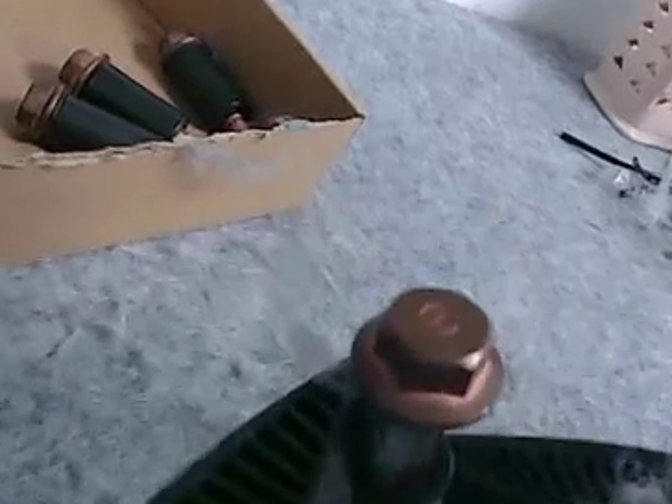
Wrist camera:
Which one is less deep in the scene, the point at (41, 157) or the point at (335, 283)? point at (41, 157)
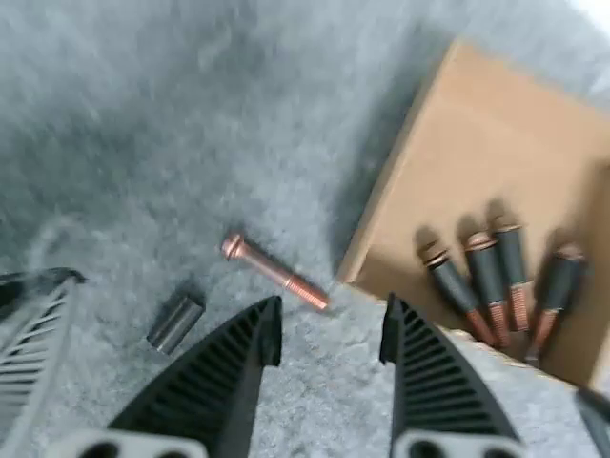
Which one is less deep in the scene, the point at (159, 441) or the point at (245, 242)? point at (159, 441)
